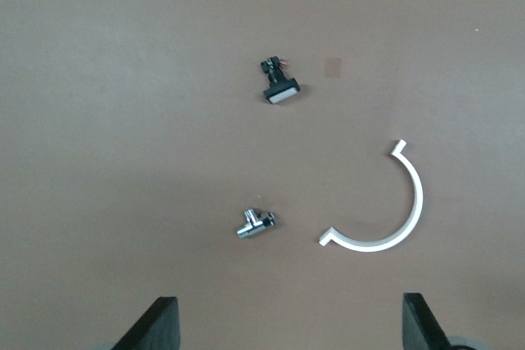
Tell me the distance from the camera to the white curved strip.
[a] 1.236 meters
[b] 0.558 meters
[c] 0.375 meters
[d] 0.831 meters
b
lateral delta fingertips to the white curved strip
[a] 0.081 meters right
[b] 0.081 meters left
a
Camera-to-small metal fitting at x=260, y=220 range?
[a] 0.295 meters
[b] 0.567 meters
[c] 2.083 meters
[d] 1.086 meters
b
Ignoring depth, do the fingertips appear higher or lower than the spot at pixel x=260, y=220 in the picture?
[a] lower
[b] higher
a
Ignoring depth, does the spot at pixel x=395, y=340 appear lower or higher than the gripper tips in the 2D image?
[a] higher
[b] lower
b
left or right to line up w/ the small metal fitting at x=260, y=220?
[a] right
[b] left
b
